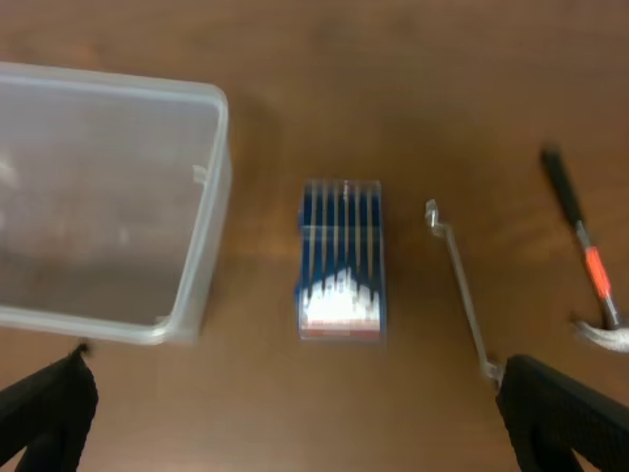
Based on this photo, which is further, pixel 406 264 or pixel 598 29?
pixel 598 29

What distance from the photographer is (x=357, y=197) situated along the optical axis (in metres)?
0.38

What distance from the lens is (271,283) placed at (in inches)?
14.31

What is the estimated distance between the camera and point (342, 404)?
0.33 m

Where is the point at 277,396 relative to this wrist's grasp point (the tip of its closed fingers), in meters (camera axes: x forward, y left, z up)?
(0.238, 0.025, -0.092)

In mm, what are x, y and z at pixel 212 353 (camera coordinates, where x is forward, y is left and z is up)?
(342, 83, -95)

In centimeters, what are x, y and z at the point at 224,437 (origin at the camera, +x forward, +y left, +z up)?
(32.1, 6.9, -15.4)

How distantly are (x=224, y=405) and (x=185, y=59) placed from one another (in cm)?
34.6

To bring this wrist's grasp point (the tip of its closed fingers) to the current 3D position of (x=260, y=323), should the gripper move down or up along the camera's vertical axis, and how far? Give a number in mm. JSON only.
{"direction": "down", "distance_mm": 38}

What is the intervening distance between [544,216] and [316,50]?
279mm

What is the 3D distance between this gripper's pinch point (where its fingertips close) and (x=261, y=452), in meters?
0.26

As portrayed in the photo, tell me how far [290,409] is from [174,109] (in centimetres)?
25.2

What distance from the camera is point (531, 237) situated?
384mm

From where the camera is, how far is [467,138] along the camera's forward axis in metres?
0.42

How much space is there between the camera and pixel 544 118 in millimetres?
428

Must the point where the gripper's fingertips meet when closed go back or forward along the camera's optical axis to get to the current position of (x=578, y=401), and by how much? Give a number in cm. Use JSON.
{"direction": "back", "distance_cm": 2.1}

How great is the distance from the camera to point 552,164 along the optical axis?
15.83 inches

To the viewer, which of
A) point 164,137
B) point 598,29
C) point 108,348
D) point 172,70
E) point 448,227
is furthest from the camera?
point 598,29

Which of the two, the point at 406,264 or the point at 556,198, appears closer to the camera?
the point at 406,264

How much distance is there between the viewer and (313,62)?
0.45 m

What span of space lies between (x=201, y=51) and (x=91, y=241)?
230 mm

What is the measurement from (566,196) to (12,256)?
19.68 inches

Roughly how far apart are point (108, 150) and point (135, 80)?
0.11m

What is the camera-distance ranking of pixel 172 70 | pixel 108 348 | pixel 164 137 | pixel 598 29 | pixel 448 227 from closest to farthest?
pixel 108 348
pixel 448 227
pixel 164 137
pixel 172 70
pixel 598 29

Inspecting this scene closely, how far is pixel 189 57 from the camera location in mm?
443

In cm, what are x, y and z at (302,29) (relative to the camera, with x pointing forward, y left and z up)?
(46.0, 1.4, 22.5)
